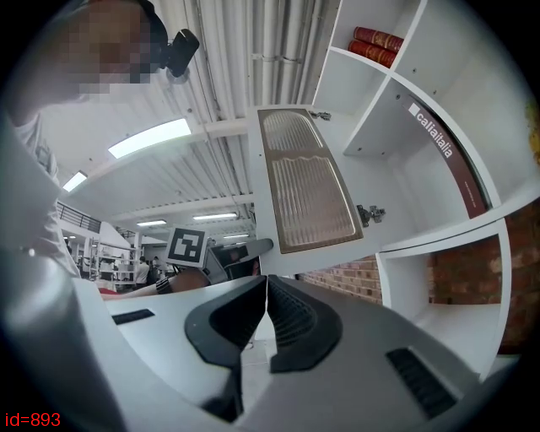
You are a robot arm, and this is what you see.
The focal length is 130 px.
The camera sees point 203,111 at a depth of 115.7 cm.
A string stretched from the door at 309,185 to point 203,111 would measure 165.6 cm.
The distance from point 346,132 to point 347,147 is 13.9 cm.
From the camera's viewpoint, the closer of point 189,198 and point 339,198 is point 339,198.
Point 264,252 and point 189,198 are 338.7 cm apart.
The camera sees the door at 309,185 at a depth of 32.2 cm.
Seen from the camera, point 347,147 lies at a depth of 34.0 cm.
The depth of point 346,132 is 40.6 cm.
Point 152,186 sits 219.3 cm from the camera.
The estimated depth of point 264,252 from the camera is 24.7 cm.
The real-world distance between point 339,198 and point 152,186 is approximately 339.7 cm.
